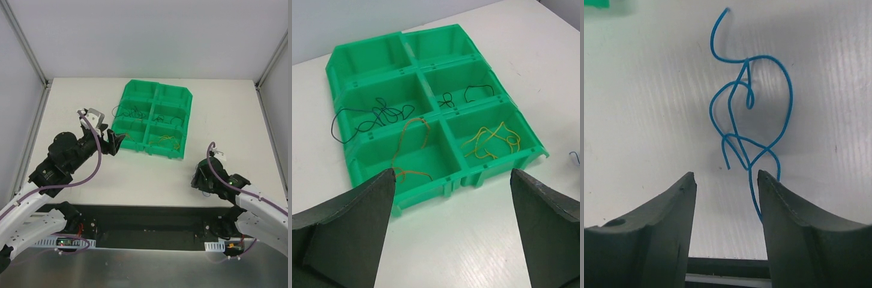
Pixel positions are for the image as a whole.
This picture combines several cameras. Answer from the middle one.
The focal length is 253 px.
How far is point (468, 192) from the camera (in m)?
0.451
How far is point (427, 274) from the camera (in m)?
0.377
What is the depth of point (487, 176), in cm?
45.4
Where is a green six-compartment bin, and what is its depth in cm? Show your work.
Location: (344, 67)
Endpoints: (342, 142), (498, 80)
Size in the image = √((498 − 342)² + (142 − 80)²) = 168 px
Physical size ≈ 33.9 cm
Distance from the camera = focal length × physical size / size in the image = 253 × 33.9 / 168 = 51.1 cm
